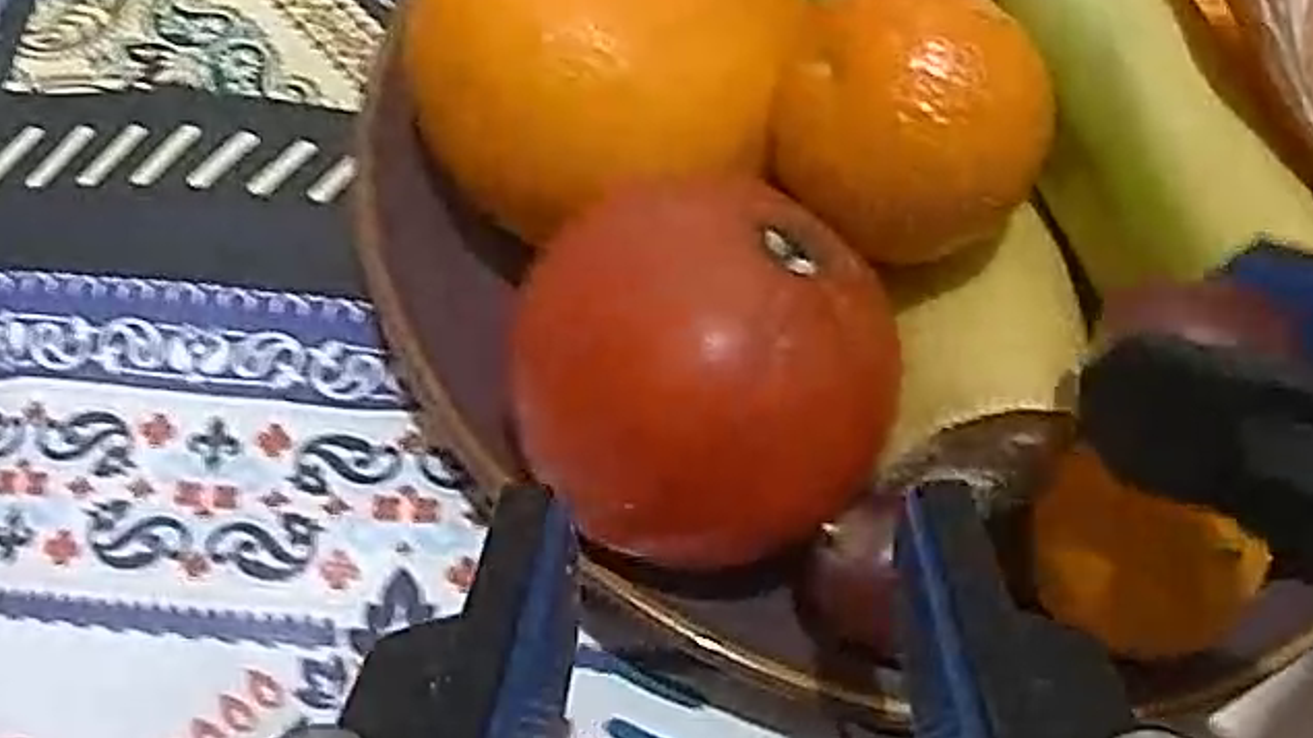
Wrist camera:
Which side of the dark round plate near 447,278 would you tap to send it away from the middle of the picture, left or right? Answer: right
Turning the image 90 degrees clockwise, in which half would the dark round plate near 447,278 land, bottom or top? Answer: top
